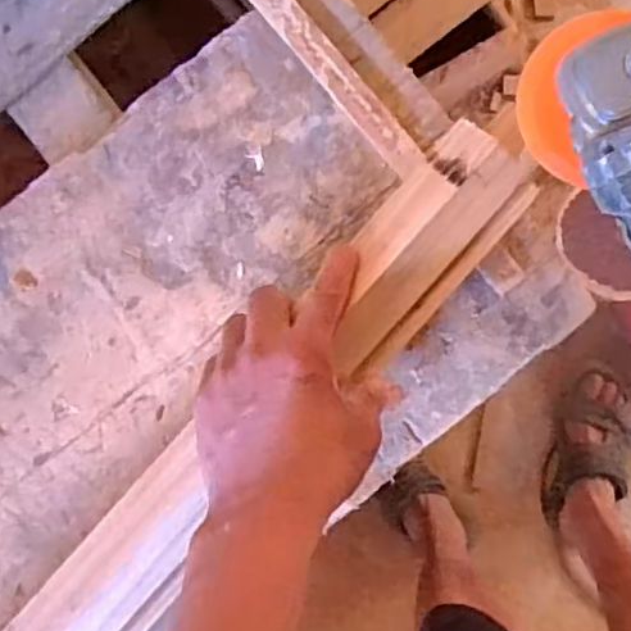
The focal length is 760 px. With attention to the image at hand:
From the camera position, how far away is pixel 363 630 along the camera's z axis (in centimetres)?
124.0

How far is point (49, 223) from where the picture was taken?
1.705ft

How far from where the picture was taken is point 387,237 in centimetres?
42.9

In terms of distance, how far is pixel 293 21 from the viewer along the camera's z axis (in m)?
0.48

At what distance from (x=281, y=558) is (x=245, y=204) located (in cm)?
23.5

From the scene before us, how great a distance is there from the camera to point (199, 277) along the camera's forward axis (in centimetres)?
51.2

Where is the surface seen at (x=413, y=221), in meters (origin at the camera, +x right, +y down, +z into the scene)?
(0.056, -0.055, 0.423)

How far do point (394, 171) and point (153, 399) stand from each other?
22.1 cm

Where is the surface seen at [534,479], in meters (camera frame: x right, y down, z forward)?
(0.333, 0.242, 1.169)

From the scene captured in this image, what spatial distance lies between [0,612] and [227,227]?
30.2cm

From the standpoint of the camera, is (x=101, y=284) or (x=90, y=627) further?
(x=101, y=284)

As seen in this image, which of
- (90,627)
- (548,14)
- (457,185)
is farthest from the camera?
(548,14)

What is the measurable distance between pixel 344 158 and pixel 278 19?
101 millimetres

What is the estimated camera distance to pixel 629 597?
91.7 cm

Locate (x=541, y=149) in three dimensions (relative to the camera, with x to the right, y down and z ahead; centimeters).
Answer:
(12.7, -9.3, 40.9)

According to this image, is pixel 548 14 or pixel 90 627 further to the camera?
pixel 548 14

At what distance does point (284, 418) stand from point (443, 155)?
17.3 centimetres

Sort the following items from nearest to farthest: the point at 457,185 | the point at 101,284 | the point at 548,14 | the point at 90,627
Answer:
the point at 457,185
the point at 90,627
the point at 101,284
the point at 548,14

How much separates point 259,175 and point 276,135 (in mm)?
29

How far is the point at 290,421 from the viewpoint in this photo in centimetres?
38.8

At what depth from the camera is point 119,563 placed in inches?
18.06

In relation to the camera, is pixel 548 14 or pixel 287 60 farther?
pixel 548 14

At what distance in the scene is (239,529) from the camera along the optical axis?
0.37 metres
